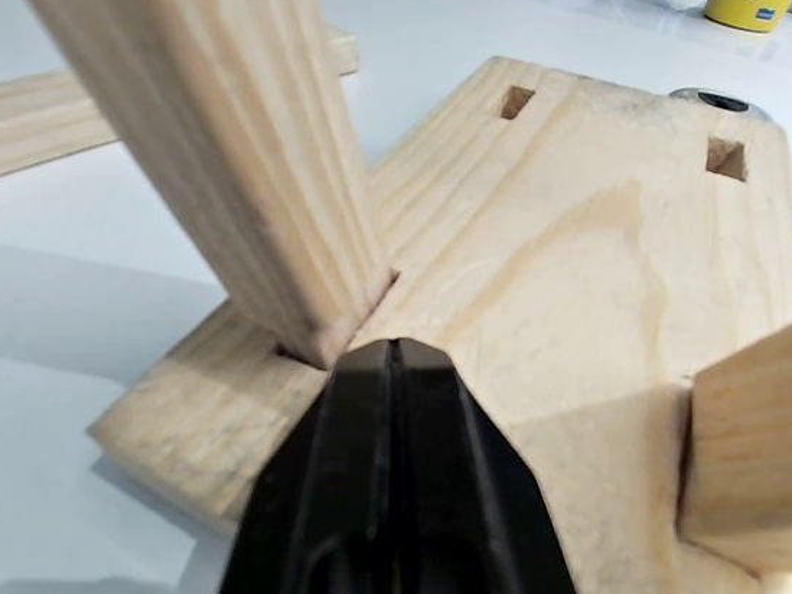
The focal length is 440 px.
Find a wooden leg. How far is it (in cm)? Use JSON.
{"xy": [762, 473], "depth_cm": 7.4}
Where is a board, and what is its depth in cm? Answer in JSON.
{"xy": [595, 237], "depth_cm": 13.2}
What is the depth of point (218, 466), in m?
0.085
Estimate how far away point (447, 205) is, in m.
0.137
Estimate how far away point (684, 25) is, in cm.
39.7
